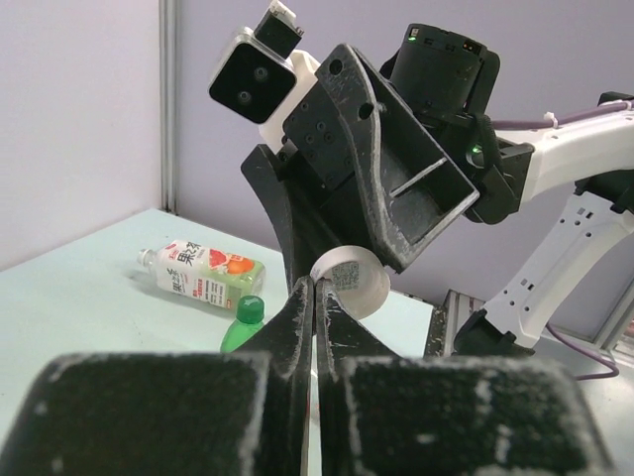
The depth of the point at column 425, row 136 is 18.4 cm.
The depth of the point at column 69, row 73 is 66.2 cm.
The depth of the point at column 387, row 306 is 75.6 cm.
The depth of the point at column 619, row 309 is 73.2 cm.
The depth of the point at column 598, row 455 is 3.0 cm.
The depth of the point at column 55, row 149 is 68.0 cm.
